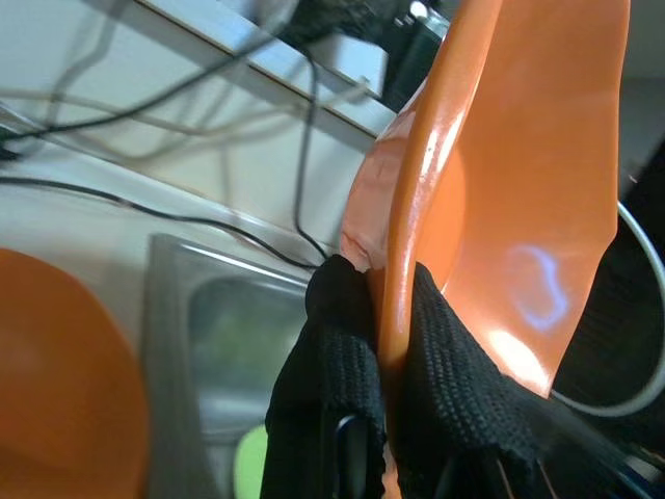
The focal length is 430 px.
(1) I'd like the distance from the camera to the point at (x=454, y=210). Tell me briefly.
Solution: The point at (x=454, y=210) sits about 19.6 cm away.
(2) Tell me if the point at (x=481, y=359) is beyond 4 cm from the camera.
Solution: Yes.
(3) Depth estimate for the point at (x=608, y=192), please. Tell me briefly.
Solution: The point at (x=608, y=192) sits about 20.5 cm away.
